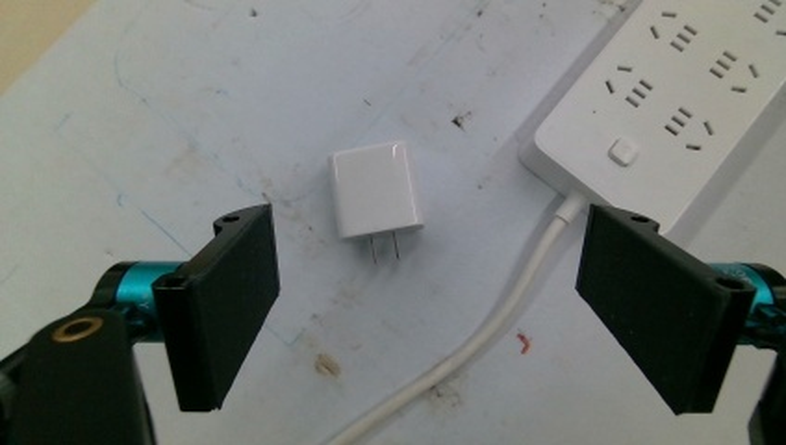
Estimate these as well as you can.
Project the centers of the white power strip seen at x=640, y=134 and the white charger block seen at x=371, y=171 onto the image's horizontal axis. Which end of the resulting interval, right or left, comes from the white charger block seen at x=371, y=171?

Left.

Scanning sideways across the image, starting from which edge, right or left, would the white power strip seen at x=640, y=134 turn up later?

Left.

